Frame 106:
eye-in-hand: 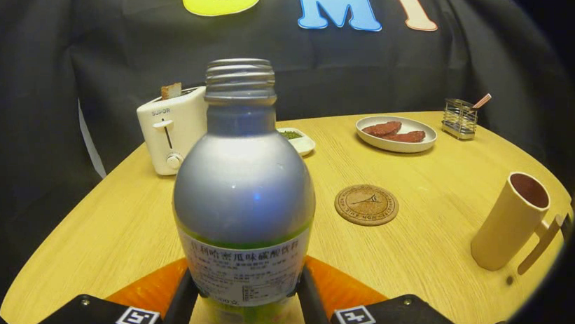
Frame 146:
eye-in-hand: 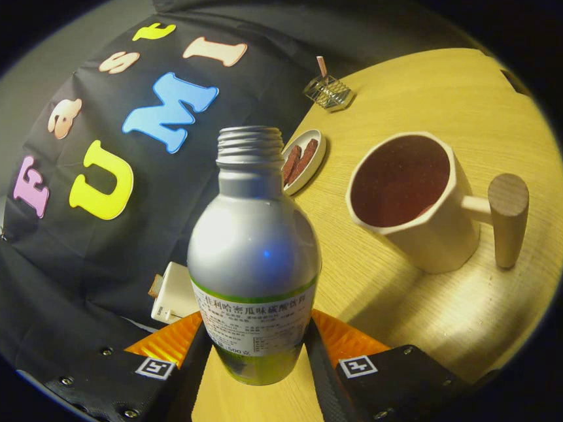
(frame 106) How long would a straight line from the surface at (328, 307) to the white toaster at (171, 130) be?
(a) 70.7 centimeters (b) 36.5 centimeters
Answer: b
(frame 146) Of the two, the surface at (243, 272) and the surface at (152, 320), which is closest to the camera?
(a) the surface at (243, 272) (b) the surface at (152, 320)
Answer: a
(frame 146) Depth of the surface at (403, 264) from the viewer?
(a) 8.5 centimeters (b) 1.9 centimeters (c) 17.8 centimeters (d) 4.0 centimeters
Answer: c
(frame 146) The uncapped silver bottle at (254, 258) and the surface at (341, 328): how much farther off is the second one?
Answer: 3.2 centimeters
